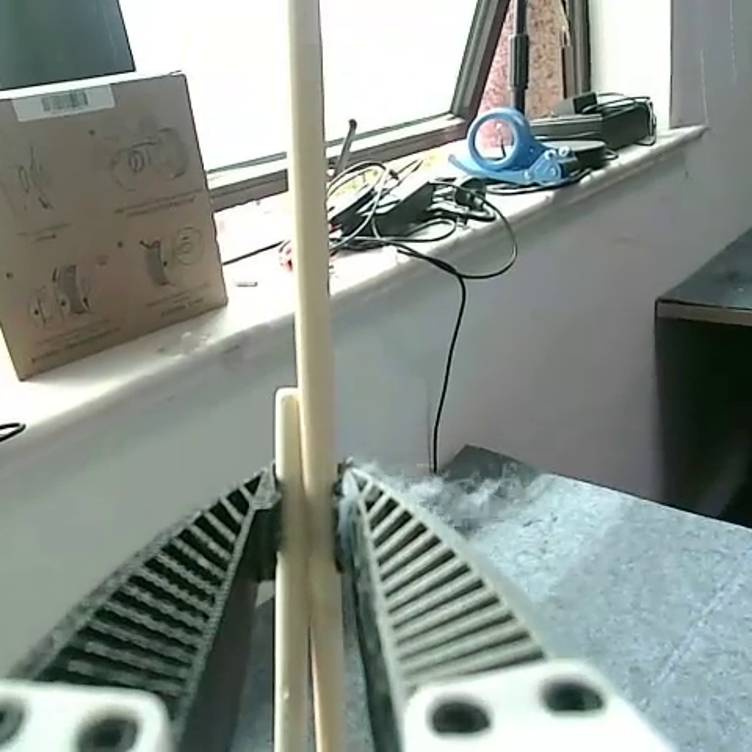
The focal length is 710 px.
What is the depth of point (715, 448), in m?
1.565
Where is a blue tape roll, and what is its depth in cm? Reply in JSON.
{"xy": [511, 146], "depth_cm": 88.0}
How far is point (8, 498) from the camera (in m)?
0.456
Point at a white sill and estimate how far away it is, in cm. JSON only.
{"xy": [108, 392], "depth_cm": 47.3}
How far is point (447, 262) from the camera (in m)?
0.713
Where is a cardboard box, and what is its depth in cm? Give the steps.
Position in the image: (77, 212)
Edge pixels: (52, 93), (104, 348)
Apparent span = √((104 − 52)² + (348 − 93)²) = 260 px
True span ≈ 17.9 cm
Distance from the camera = focal length × true span / apparent span = 710 × 17.9 / 260 = 48.9 cm
